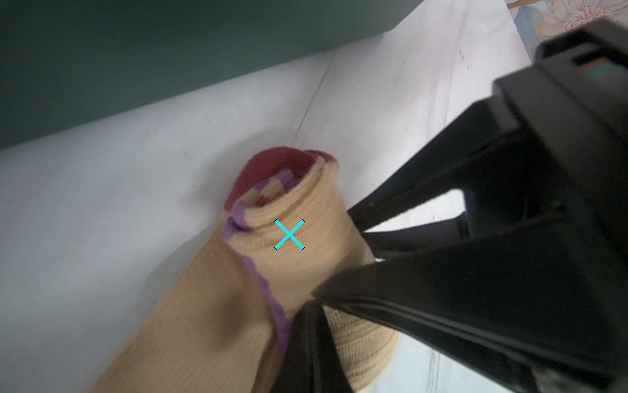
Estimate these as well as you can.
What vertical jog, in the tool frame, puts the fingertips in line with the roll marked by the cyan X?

4.4 cm up

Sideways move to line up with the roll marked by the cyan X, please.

0.7 cm to the left

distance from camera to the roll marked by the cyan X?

7.1 cm

